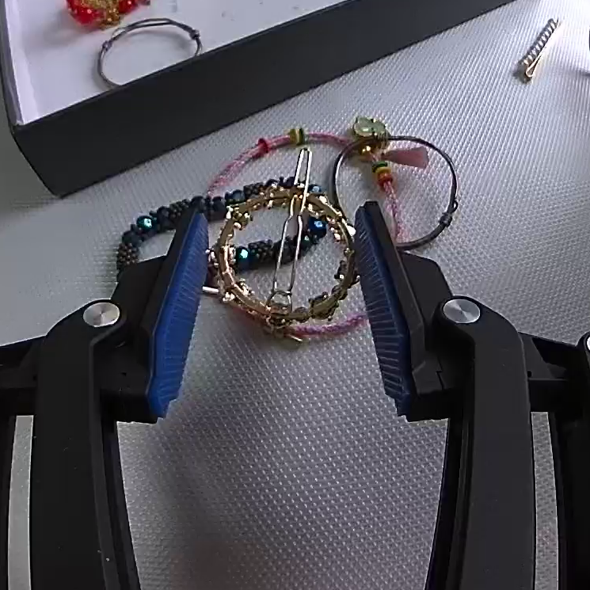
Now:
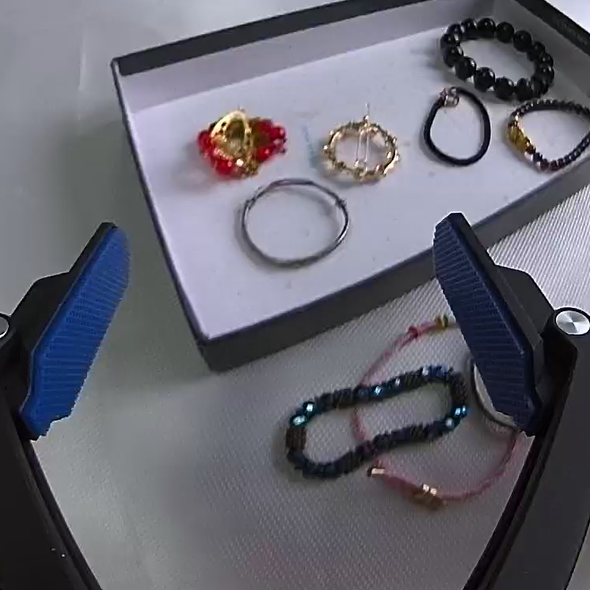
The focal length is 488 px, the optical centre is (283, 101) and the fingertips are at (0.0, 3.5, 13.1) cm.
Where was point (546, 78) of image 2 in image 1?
out of view
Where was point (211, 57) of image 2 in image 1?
out of view
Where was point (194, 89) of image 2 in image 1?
out of view
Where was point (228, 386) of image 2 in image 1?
[70, 209]
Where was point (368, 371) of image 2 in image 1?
[212, 183]
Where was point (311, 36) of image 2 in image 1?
out of view
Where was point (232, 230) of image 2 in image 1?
[89, 70]
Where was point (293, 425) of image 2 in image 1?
[128, 238]
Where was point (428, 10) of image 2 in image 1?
out of view
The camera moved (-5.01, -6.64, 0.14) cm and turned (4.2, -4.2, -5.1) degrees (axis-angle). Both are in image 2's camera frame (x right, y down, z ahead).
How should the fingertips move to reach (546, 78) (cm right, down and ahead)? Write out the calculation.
Match in image 1: out of view, so can't triangulate
Estimated depth ≈ 29.3 cm
Right of the camera ≈ 17.6 cm
Down from the camera ≈ -1.5 cm
From the fingertips = (right, down, depth) - fingertips = (17.6, -1.5, 29.3) - (0.0, 3.5, 13.1) = (17.6, -5.0, 16.2) cm
Between the fingers? no
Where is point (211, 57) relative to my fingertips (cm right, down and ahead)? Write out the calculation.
Match in image 1: out of view, so can't triangulate
Estimated depth ≈ 28.4 cm
Right of the camera = (x - centre x) * depth / focal length = (211 - 283) * 28.4 / 488 = -4.2 cm
Down from the camera = (y - centre y) * depth / focal length = (57 - 101) * 28.4 / 488 = -2.6 cm
From the fingertips = (right, down, depth) - fingertips = (-4.2, -2.6, 28.4) - (0.0, 3.5, 13.1) = (-4.2, -6.1, 15.3) cm
Between the fingers? no
